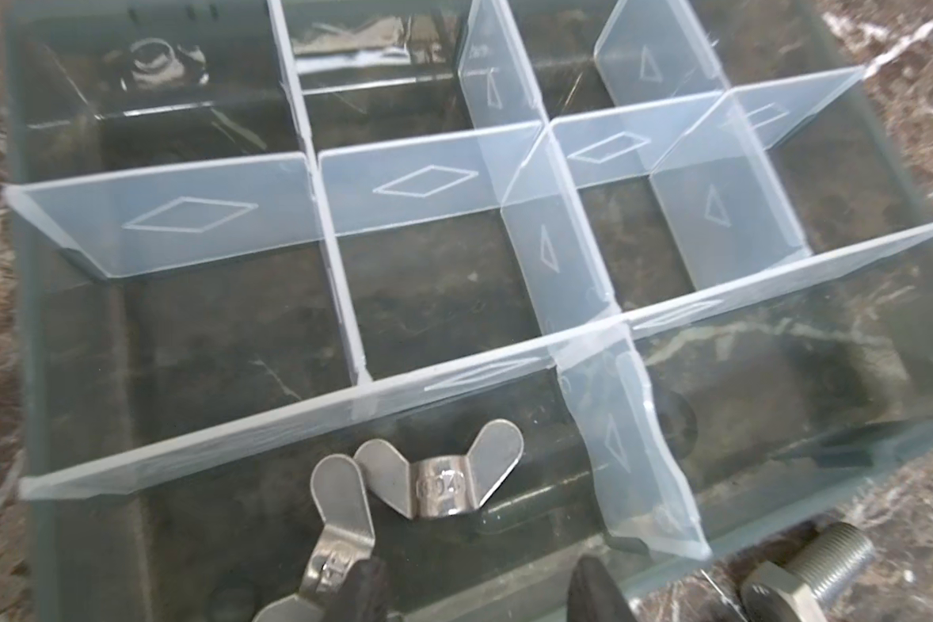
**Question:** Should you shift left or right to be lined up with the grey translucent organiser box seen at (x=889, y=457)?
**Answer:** Horizontally, the grey translucent organiser box seen at (x=889, y=457) is offset from the gripper to the right.

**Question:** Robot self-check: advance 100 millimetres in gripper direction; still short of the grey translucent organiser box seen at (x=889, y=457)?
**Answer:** No

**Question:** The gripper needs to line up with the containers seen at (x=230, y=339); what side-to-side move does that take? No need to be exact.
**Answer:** The lateral shift required before the jaws line up with the containers seen at (x=230, y=339) is 83 millimetres left.

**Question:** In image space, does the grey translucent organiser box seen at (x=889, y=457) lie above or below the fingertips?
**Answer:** In the photo, the grey translucent organiser box seen at (x=889, y=457) is above the fingertips.

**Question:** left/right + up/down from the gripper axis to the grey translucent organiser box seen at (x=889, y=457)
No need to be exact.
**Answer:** The alignment correction needed for the grey translucent organiser box seen at (x=889, y=457) in the gripper's own frame is 128 millimetres right and 30 millimetres down.

